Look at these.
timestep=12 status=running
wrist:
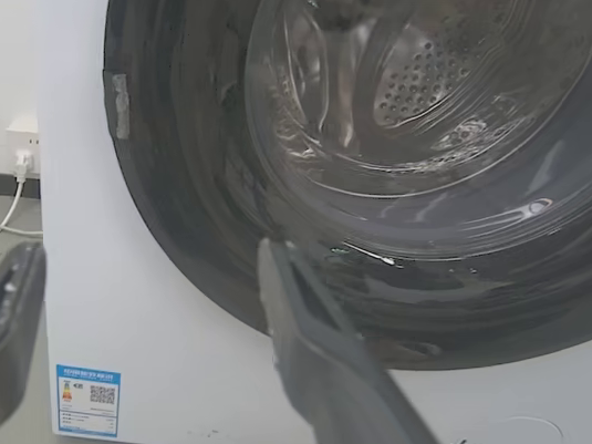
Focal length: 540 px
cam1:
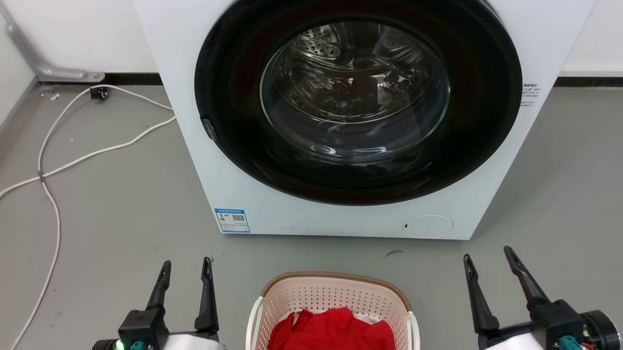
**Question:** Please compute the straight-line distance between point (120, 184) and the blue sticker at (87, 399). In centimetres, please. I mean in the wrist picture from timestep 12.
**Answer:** 28.7 centimeters

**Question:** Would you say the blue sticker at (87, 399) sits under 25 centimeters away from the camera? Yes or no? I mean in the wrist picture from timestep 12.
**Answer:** No

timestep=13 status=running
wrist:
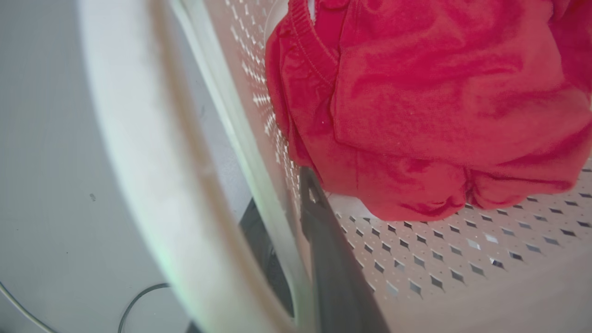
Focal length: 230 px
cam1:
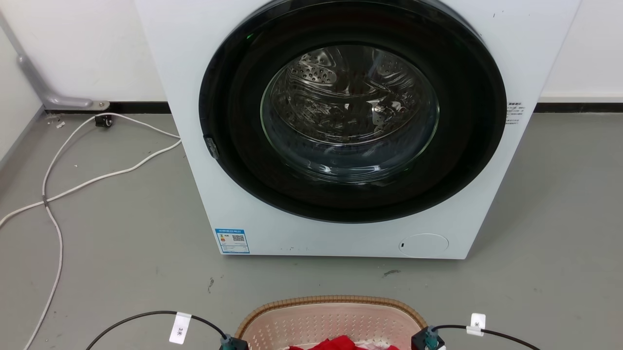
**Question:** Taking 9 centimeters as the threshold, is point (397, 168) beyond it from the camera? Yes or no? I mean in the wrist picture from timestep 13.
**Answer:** Yes

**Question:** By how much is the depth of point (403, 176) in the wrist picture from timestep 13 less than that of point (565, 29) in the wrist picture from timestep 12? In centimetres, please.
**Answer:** 28.4 centimeters

